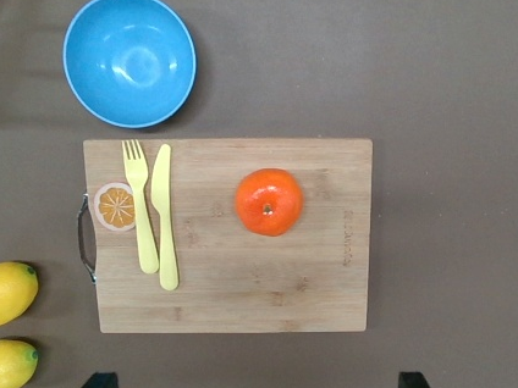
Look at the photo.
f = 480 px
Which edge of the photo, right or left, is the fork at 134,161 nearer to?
Left

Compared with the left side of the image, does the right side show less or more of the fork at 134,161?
Less

